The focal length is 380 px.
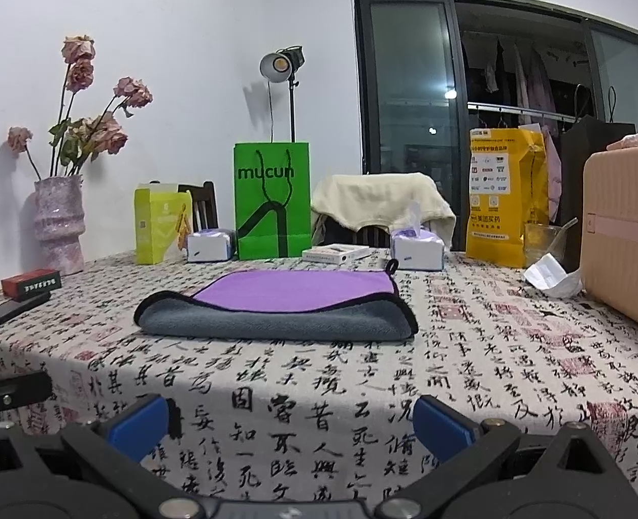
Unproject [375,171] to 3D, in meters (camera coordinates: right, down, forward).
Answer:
(0.357, -0.553, 2.308)

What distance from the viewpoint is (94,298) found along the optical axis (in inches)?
20.62

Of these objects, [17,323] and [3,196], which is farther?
[3,196]

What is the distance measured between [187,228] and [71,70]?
53.0 centimetres

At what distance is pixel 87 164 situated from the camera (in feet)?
3.043

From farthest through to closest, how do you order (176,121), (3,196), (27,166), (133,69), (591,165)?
(176,121) → (133,69) → (27,166) → (3,196) → (591,165)

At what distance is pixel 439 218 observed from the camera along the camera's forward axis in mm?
1617

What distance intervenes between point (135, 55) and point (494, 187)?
119.9cm

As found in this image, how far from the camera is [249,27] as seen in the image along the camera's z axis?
1960 mm

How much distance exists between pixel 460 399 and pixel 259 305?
29.1 cm

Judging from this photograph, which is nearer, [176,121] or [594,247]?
[594,247]

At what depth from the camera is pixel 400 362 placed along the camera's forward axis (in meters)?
0.306

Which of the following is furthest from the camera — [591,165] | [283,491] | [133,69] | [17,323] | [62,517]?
[133,69]

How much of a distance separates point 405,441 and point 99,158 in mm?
1122

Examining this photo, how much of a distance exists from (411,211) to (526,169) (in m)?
0.910

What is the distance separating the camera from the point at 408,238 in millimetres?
698

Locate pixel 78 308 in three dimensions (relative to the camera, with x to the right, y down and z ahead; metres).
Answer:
(-0.357, 0.063, 0.477)

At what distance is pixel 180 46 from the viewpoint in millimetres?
1332

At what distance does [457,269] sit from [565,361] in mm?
443

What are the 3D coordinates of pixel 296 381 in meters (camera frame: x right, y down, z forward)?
(-0.017, 0.091, 0.273)

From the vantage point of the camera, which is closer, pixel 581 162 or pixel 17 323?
pixel 17 323

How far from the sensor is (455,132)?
218.0 cm

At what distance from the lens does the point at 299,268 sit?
0.742m
